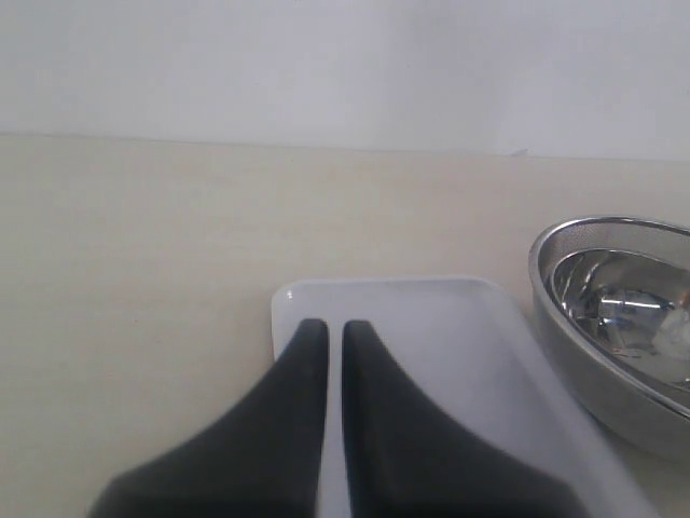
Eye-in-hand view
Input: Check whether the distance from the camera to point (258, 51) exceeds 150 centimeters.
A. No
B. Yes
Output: A
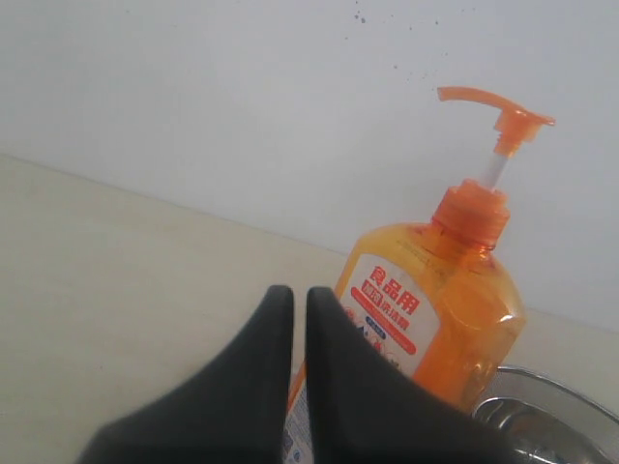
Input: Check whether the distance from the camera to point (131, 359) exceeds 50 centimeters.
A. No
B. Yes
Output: A
